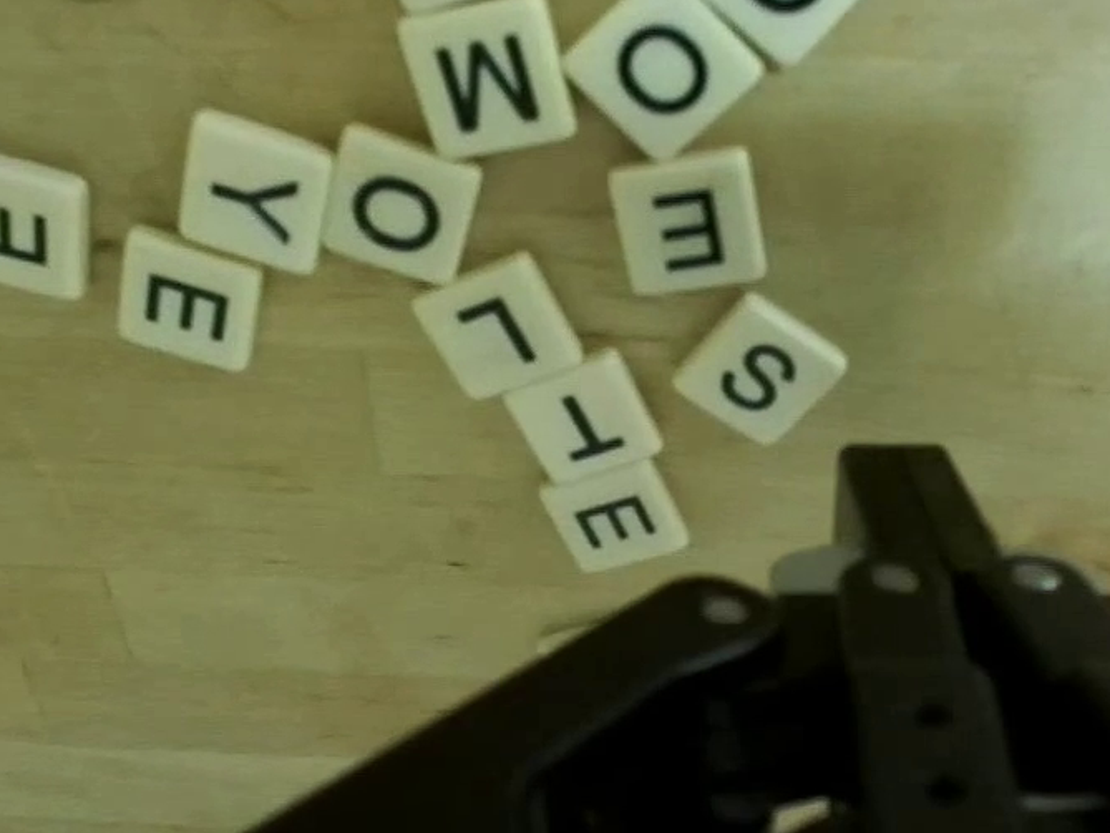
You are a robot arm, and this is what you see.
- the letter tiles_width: 0.019m
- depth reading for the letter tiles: 0.164m
